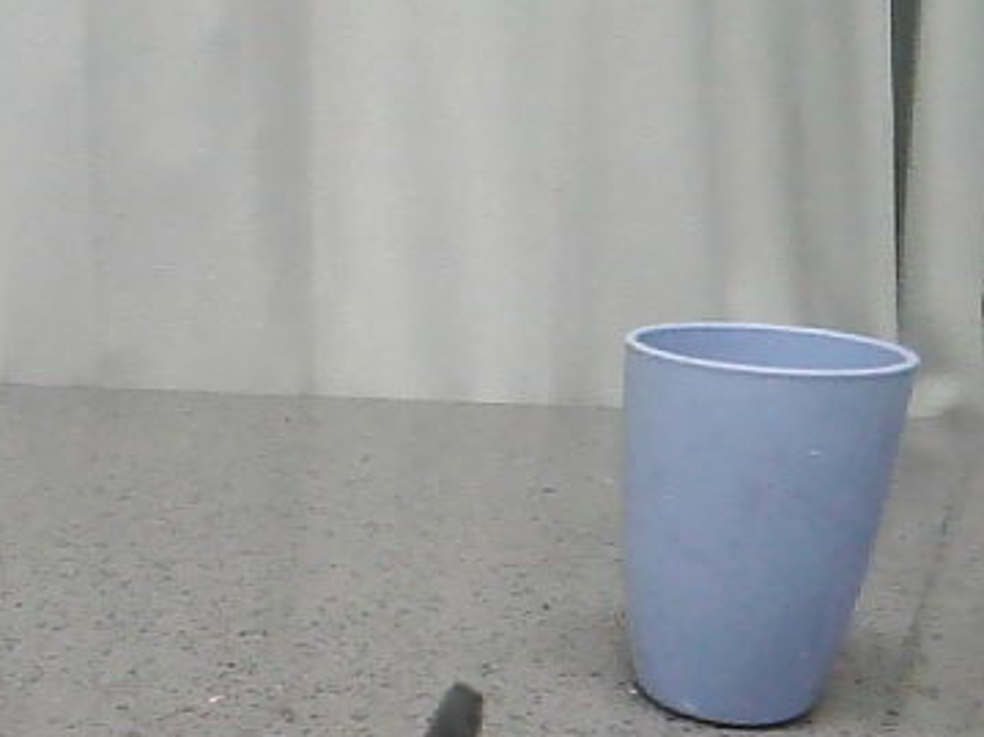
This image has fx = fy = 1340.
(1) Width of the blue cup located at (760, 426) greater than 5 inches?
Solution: No.
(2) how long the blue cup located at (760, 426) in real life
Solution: About 4.7 inches.
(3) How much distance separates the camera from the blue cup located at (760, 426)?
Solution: About 13.6 inches.
